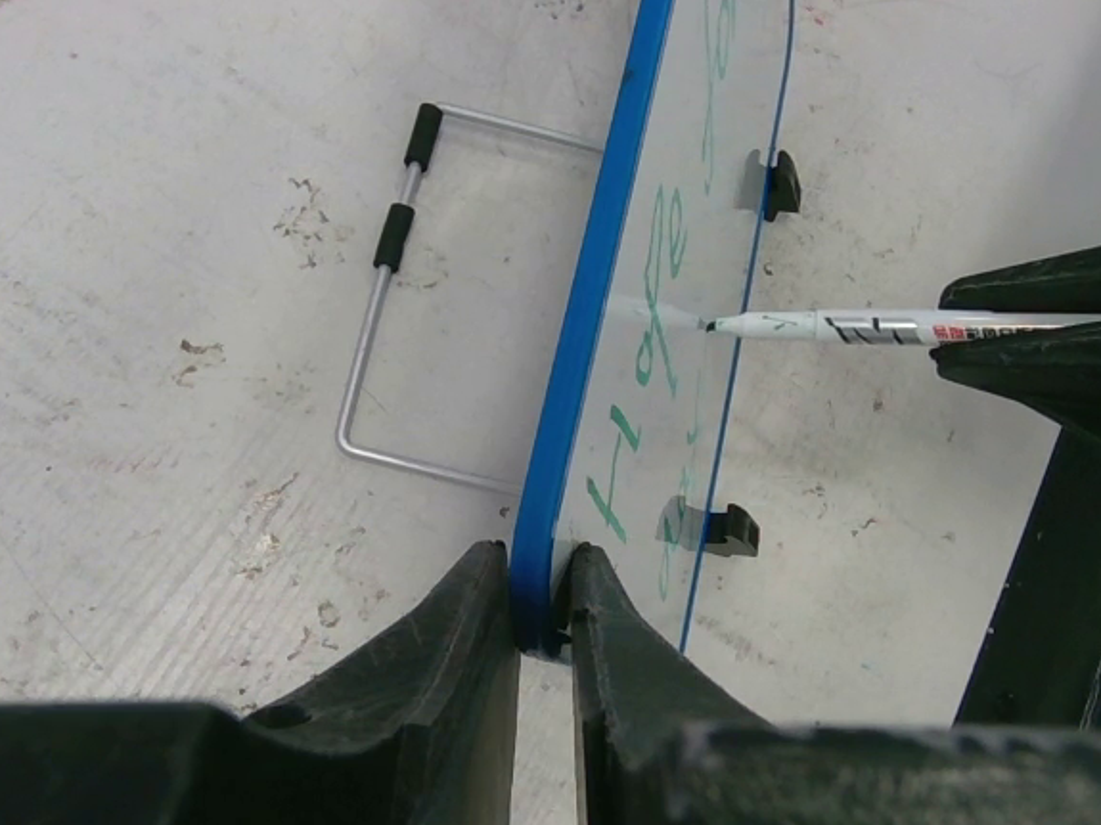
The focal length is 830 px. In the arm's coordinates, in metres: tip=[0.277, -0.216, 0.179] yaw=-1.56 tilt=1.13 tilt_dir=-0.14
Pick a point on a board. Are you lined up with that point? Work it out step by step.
Board: pixel (642, 372)
Spot straight below the gripper: (420, 606)
Error right in the picture ≈ 0.019 m
Error up in the picture ≈ 0.038 m
Picture right, in the arm's axes = (cos(yaw), sin(yaw)) = (cos(-1.56), sin(-1.56)) = (0.011, -1.000)
Picture up, in the arm's axes = (-sin(yaw), cos(yaw)) = (1.000, 0.011)
Move = error right × picture right + error up × picture up = 0.019 × (0.011, -1.000) + 0.038 × (1.000, 0.011) = (0.038, -0.019) m
Target = tip + move = (0.277, -0.216) + (0.038, -0.019) = (0.315, -0.235) m
Length of the move = √(0.038² + (-0.019)²) = 0.042 m
Lined up (within 0.02 m)? 0.042 ≥ 0.02, so no
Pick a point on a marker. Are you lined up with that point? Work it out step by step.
Marker: pixel (868, 328)
Spot straight below the gripper: (420, 606)
Error right in the picture ≈ 0.107 m
Error up in the picture ≈ 0.076 m
Picture right, in the arm's axes = (cos(yaw), sin(yaw)) = (cos(-1.56), sin(-1.56)) = (0.011, -1.000)
Picture up, in the arm's axes = (-sin(yaw), cos(yaw)) = (1.000, 0.011)
Move = error right × picture right + error up × picture up = 0.107 × (0.011, -1.000) + 0.076 × (1.000, 0.011) = (0.077, -0.106) m
Target = tip + move = (0.277, -0.216) + (0.077, -0.106) = (0.354, -0.322) m
Length of the move = √(0.077² + (-0.106)²) = 0.131 m
Lined up (within 0.02 m)? 0.131 ≥ 0.02, so no
